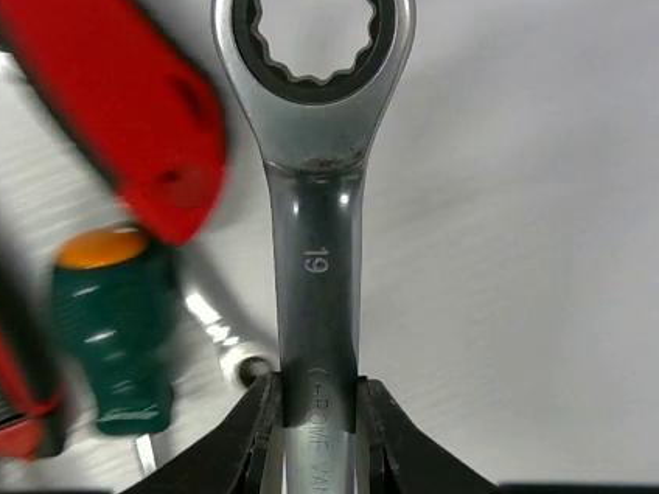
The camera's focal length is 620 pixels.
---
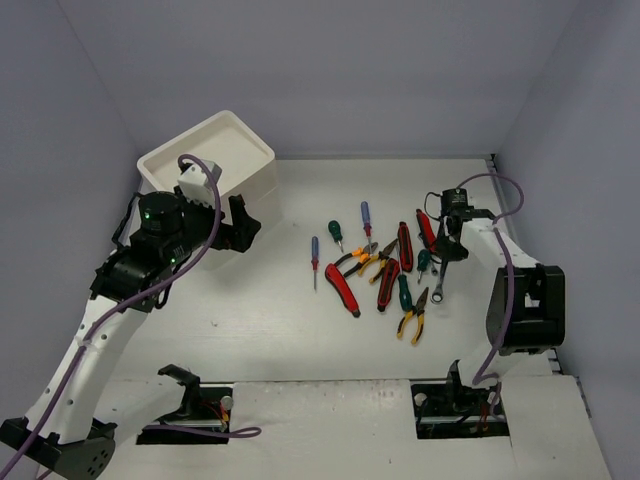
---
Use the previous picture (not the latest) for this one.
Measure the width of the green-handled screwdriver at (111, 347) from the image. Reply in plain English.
roughly 1.2in
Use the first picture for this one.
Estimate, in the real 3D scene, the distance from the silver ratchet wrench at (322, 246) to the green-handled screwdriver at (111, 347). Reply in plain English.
About 2.8in.
